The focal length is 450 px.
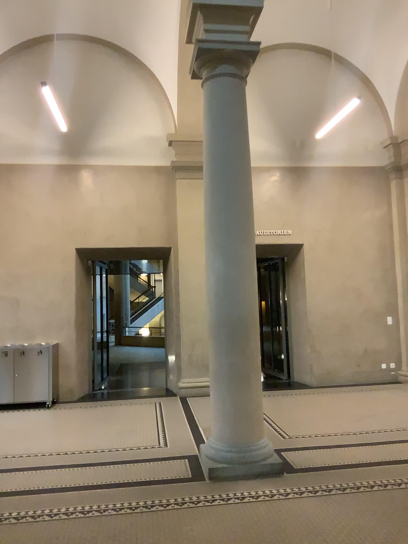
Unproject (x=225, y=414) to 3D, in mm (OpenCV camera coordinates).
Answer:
(214, 1434, 4363)

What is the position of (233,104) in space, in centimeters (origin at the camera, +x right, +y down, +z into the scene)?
(32, -166, 464)

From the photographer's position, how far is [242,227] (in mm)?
4469

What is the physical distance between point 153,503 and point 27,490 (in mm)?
1098

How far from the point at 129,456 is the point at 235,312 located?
1855 millimetres

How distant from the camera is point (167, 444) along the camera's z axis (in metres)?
4.99

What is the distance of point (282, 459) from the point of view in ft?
14.7

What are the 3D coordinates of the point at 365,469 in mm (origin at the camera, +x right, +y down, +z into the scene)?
(1499, 1879, 4164)

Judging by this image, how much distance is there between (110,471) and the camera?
4.24m

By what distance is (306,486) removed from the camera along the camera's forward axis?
3.80 m

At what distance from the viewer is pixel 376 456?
14.6 ft

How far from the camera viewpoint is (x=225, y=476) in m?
4.09

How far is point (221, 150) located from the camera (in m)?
4.57

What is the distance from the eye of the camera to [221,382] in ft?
14.5
